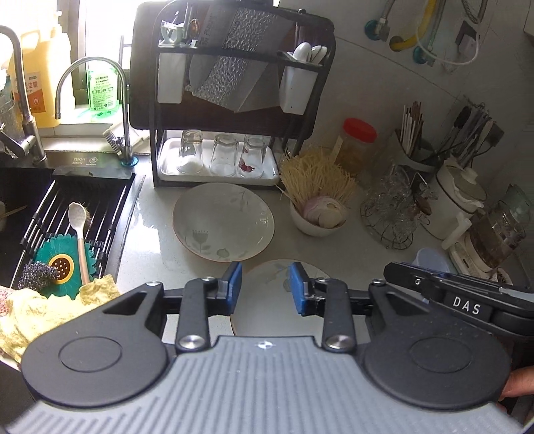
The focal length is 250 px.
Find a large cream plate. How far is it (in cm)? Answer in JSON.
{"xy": [224, 222], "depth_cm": 47.5}
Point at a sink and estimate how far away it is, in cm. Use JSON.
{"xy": [63, 218], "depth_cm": 45.8}
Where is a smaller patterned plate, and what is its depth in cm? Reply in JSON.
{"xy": [270, 307], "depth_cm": 37.0}
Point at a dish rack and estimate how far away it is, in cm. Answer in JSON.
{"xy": [239, 53], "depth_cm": 33.2}
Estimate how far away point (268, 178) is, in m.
0.560
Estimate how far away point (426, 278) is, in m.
0.152
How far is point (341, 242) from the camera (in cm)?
51.5
